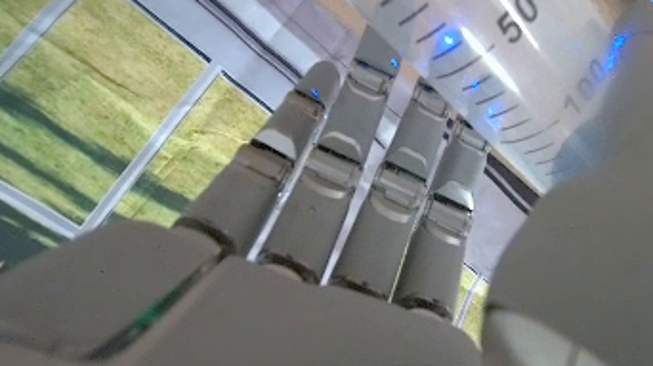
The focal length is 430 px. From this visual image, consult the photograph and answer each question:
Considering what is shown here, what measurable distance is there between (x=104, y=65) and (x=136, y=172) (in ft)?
0.319

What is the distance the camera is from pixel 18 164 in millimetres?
449

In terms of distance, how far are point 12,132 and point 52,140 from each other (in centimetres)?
2.9

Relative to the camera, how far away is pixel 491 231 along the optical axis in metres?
0.539

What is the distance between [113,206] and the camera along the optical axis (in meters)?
0.462

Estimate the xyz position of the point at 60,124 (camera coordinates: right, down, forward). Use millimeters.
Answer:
(-234, -49, 454)

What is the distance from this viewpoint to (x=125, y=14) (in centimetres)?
46.6

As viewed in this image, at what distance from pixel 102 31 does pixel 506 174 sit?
479 millimetres

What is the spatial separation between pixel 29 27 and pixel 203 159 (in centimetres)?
17.7

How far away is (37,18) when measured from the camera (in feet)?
1.491

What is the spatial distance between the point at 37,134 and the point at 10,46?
0.244 feet

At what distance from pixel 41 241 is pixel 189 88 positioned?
0.183 metres

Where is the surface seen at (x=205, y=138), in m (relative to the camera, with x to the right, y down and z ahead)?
(-0.117, -0.043, 0.477)

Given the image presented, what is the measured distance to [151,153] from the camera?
469mm

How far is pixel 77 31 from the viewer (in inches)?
18.05

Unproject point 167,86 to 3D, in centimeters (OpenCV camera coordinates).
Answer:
(-15.1, -8.9, 47.1)

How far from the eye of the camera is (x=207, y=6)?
1.583 ft

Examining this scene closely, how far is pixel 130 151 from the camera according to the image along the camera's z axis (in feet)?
1.527
